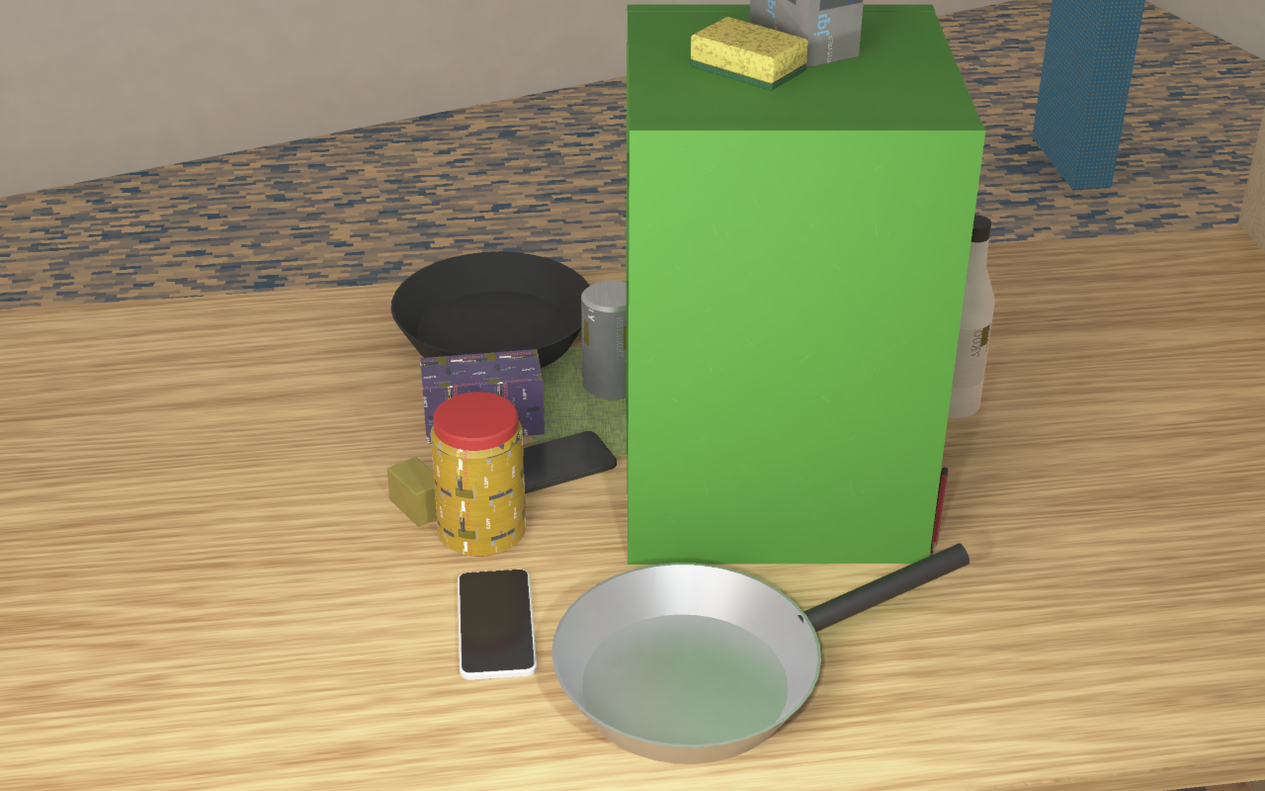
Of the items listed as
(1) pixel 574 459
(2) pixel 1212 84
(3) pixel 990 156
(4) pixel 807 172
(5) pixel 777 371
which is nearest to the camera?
(4) pixel 807 172

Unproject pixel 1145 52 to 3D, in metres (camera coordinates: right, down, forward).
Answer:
(1.363, -0.909, 4.531)

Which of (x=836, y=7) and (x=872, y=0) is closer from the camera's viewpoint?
(x=836, y=7)

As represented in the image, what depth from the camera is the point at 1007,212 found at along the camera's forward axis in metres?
3.78

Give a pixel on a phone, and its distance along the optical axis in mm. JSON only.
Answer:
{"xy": [495, 625], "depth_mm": 1601}

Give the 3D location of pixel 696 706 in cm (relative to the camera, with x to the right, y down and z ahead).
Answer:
(5.7, 27.7, 152.0)

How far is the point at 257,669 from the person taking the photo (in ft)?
5.12

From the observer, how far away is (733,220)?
1.47m

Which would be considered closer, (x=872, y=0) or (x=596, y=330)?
(x=596, y=330)

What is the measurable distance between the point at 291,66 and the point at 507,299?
2075 mm

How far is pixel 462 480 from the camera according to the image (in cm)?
163.9

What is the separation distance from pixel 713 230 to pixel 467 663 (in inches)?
17.82

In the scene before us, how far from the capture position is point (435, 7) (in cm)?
405.2

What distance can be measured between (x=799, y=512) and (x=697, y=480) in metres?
0.11

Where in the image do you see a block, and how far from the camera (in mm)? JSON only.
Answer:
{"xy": [413, 490], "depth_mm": 1715}

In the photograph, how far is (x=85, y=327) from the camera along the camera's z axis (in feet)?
6.73

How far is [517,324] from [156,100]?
2.12 metres

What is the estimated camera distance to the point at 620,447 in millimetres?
1851

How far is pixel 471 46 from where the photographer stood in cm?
414.9
